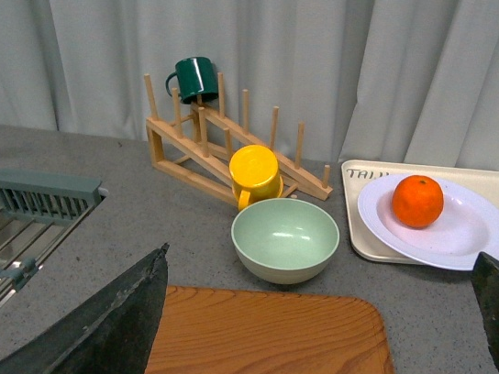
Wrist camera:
In order to align with the wooden board at pixel x=264, y=355, should the arm translate left or right? Use a full sentence.
Relative to the end effector, the wooden board at pixel x=264, y=355 falls on the left.
What vertical correction in the tool frame aligns the tool tip with the wooden board at pixel x=264, y=355? I need it in m. Use a full sentence.
The up/down move of the end effector in its own frame that lines it up with the wooden board at pixel x=264, y=355 is 0.259m down.
how far forward along the tool axis is the wooden board at pixel x=264, y=355 relative to the finger tips
I need it in m. Use a full sentence.
The axial distance from the jaws to the wooden board at pixel x=264, y=355 is 0.162m.
